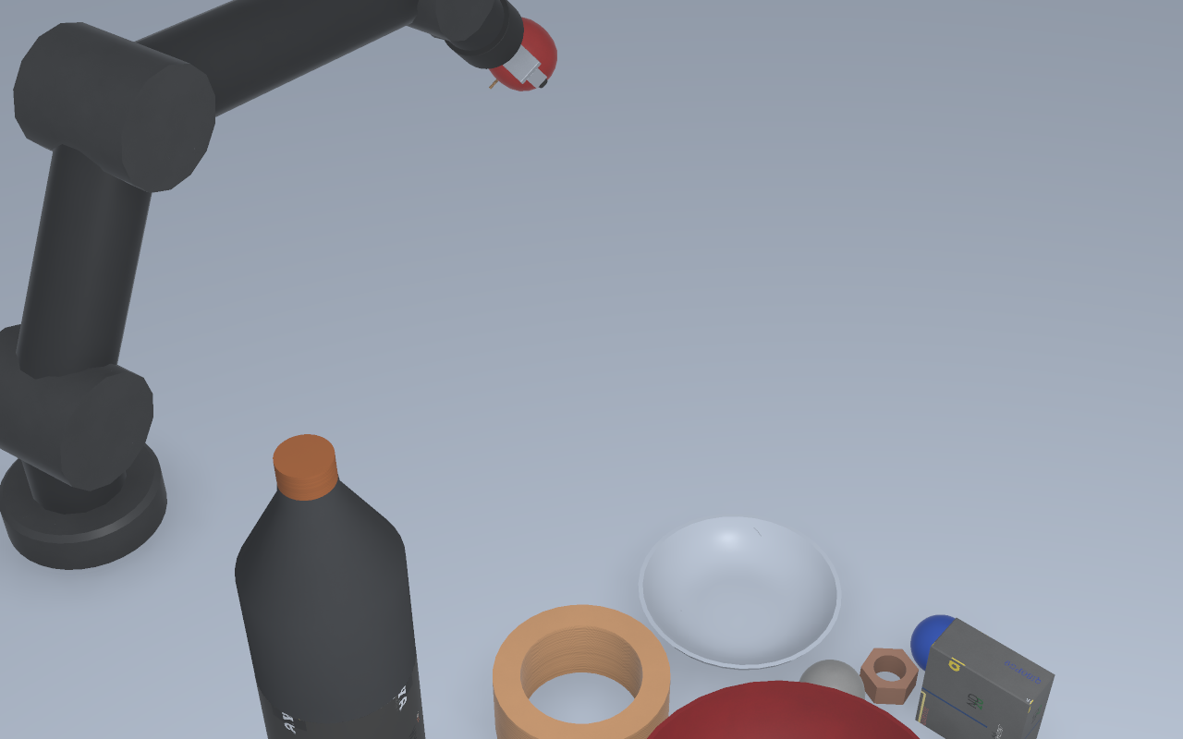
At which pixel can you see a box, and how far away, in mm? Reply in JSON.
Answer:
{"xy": [981, 688], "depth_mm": 1046}

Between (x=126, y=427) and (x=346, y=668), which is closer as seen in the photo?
(x=346, y=668)

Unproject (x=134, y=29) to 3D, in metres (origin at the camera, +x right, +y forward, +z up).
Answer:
(-0.454, 1.725, 0.338)

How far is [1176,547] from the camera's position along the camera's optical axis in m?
1.22

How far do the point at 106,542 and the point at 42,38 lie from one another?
0.34 metres

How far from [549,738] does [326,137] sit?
0.73 metres

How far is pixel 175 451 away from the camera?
128.6 centimetres

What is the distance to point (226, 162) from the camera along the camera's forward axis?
1558mm

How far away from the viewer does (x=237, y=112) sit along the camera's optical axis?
1.62 meters

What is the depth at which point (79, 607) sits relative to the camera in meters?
1.18

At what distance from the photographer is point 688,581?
118.5 cm

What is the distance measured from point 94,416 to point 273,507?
0.32 metres

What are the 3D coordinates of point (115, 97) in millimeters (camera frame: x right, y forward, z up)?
(-289, 1057, 166)

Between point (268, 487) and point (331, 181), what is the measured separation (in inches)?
14.74

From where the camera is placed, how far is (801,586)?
117.8cm

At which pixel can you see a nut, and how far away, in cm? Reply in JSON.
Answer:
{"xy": [892, 665], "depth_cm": 113.0}

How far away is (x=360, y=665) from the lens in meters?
0.89

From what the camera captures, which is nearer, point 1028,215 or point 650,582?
point 650,582

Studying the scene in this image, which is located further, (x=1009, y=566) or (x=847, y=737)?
(x=1009, y=566)
